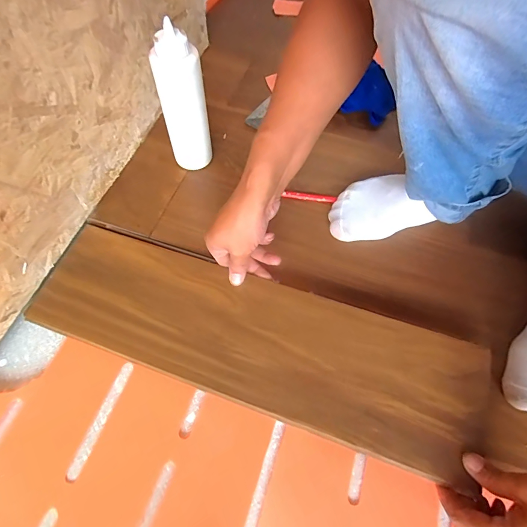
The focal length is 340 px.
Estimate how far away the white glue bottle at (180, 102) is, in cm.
48.9
